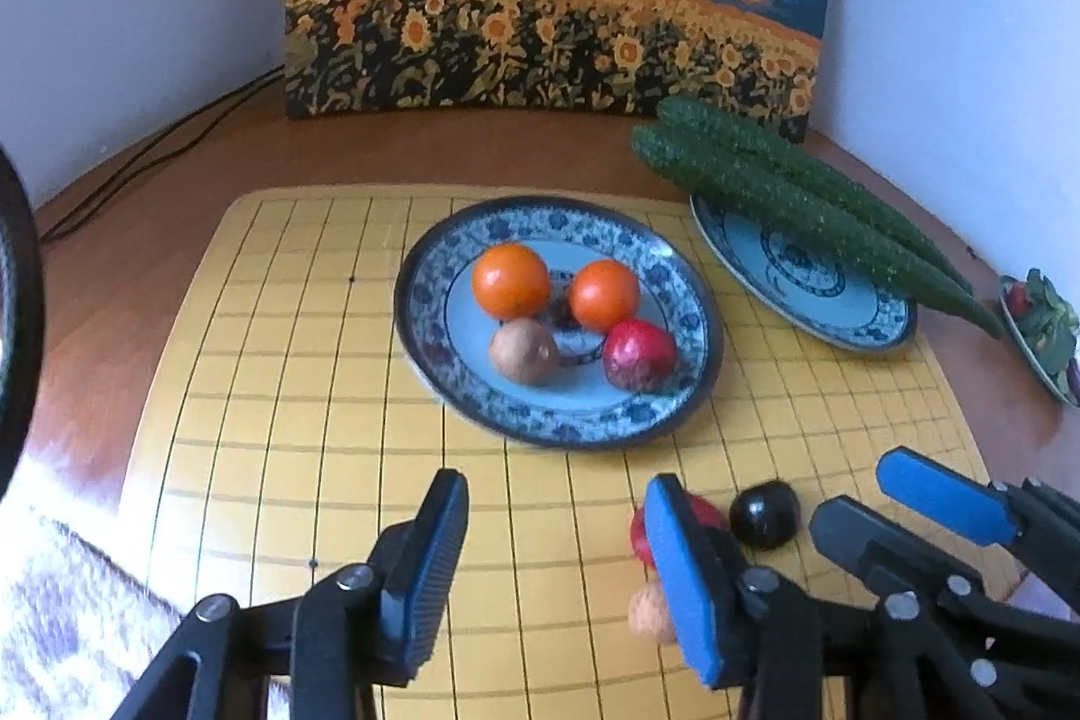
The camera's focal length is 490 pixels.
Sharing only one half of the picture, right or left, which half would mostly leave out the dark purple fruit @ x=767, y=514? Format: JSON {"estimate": "left"}
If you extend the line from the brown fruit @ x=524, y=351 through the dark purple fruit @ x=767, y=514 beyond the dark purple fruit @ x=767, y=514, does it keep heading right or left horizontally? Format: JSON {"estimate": "right"}
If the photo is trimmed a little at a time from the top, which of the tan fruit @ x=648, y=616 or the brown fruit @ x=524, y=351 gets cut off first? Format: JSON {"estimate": "the brown fruit"}
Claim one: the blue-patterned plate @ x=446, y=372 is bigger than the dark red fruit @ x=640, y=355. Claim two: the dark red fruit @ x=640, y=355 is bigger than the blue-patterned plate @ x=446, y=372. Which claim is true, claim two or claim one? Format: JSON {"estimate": "claim one"}
